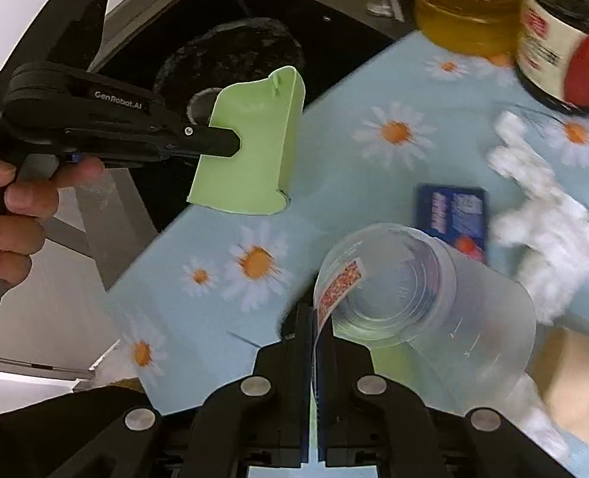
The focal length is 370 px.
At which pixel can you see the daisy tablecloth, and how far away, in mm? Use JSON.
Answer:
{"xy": [374, 162], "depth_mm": 282}

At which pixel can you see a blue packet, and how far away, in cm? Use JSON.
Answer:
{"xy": [454, 211], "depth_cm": 22.8}

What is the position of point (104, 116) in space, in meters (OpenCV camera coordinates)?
(-0.097, -0.061, 0.160)

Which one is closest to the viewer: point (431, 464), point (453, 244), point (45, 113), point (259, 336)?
point (431, 464)

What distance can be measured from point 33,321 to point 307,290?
121.0 centimetres

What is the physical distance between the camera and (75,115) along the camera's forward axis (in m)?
0.153

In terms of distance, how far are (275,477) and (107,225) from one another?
0.995 feet

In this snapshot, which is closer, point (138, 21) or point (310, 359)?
point (310, 359)

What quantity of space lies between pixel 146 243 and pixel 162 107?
7.30 inches

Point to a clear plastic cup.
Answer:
(422, 294)

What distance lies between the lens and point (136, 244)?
34.1 centimetres

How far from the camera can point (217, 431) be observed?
65 millimetres

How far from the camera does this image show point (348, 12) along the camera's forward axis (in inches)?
13.99

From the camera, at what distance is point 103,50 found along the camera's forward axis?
538mm

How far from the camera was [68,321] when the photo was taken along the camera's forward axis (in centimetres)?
112.6

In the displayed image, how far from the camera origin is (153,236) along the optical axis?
0.335 meters

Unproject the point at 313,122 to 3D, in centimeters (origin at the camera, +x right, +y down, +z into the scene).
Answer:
(1.6, -10.3, 31.3)

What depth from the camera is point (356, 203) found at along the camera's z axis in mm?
276

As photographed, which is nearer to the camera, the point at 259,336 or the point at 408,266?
the point at 408,266

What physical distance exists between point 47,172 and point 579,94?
381mm
